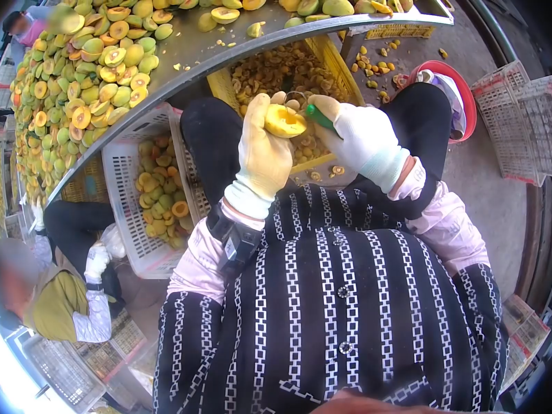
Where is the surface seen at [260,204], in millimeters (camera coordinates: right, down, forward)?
(-20, -3, 264)

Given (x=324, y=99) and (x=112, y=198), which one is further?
(x=112, y=198)

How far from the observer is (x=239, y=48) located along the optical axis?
0.300 metres

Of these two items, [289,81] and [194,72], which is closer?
[194,72]

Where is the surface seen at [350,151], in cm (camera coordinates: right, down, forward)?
(8.6, -6.3, 22.7)

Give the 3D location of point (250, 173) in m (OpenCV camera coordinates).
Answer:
(-0.029, -0.038, 0.237)

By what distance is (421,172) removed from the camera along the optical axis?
20.6 centimetres

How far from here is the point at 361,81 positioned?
0.674m

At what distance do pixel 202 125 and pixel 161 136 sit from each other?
1.573 ft

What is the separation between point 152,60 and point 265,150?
1.410 feet

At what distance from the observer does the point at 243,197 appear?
9.71 inches

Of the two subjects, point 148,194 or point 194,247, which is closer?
point 194,247

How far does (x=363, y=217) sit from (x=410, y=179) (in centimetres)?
11.6

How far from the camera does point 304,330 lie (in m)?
0.164

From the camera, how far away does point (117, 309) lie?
2.021 ft

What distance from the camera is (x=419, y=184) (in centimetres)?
20.5

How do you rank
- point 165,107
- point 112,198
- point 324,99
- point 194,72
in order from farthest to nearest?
point 112,198 → point 165,107 → point 194,72 → point 324,99

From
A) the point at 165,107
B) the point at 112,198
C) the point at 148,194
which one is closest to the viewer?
the point at 165,107

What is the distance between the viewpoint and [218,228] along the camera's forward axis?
0.256 meters

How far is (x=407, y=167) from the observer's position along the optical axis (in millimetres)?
209

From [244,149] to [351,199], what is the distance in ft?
0.672

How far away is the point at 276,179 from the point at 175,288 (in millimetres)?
202

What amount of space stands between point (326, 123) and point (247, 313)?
0.230m
